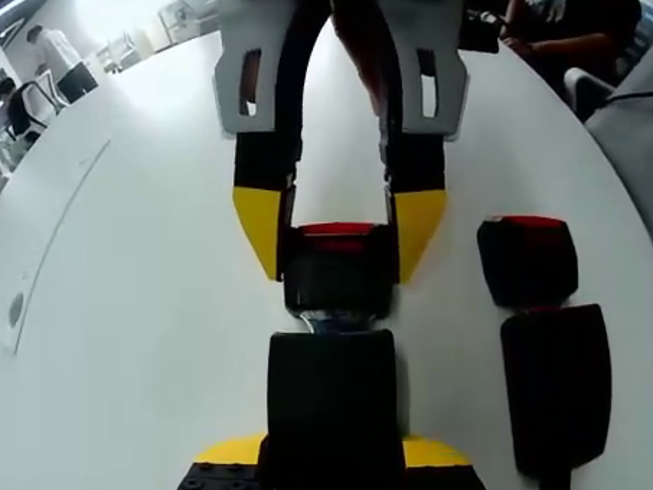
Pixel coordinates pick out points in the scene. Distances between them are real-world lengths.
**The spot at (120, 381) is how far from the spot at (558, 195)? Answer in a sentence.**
The 3D distance between the spot at (558, 195) and the spot at (120, 381) comes to 0.316 m.

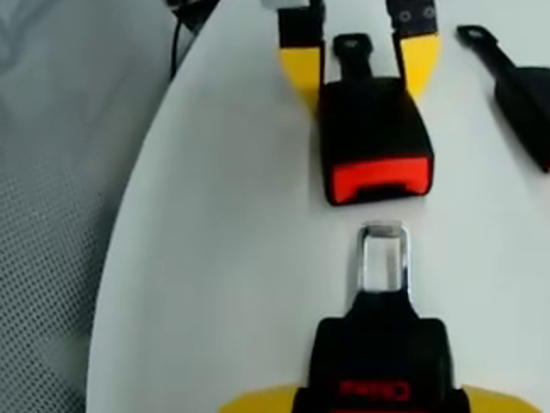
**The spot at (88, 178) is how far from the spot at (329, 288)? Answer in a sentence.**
The 3D distance between the spot at (329, 288) and the spot at (88, 178) comes to 0.183 m.

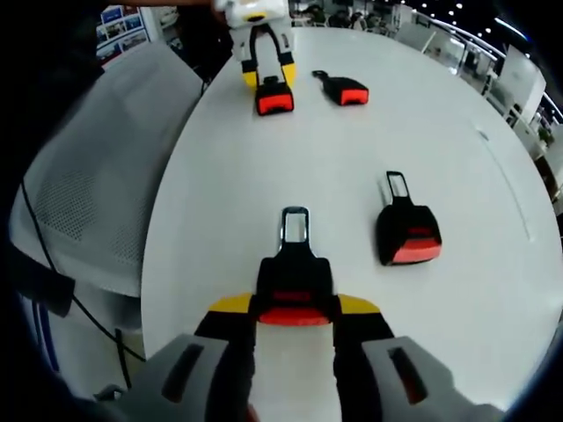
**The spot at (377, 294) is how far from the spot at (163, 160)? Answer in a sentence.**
The 3D distance between the spot at (163, 160) and the spot at (377, 294) comes to 0.321 m.

